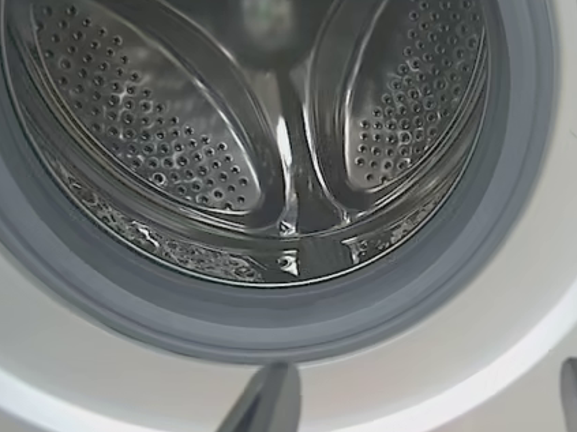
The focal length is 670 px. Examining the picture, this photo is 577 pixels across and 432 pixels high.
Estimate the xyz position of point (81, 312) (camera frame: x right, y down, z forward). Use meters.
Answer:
(-0.122, 0.061, 0.424)

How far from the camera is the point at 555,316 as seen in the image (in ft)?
1.38

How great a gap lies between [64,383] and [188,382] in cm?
7.5

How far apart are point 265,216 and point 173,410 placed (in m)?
0.36

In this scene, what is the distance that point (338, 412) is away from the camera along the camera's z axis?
454 millimetres

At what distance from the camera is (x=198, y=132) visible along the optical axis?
0.76 metres

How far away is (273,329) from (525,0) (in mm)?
244

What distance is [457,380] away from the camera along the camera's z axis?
44.5 centimetres

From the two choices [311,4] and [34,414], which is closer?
[34,414]

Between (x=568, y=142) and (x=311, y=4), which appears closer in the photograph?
(x=568, y=142)

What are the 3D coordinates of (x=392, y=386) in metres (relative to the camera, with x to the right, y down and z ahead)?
(0.071, 0.120, 0.448)

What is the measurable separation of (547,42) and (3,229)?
31.3 centimetres

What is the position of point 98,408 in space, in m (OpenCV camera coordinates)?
(-0.122, 0.127, 0.448)

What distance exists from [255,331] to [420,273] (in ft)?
0.37

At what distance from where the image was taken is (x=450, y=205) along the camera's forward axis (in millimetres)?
421

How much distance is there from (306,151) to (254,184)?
0.245 ft

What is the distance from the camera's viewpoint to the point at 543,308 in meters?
0.42

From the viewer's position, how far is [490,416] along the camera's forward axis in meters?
0.44

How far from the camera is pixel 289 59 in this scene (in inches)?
27.86

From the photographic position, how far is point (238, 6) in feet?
2.27

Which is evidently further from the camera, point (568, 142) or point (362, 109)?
point (362, 109)
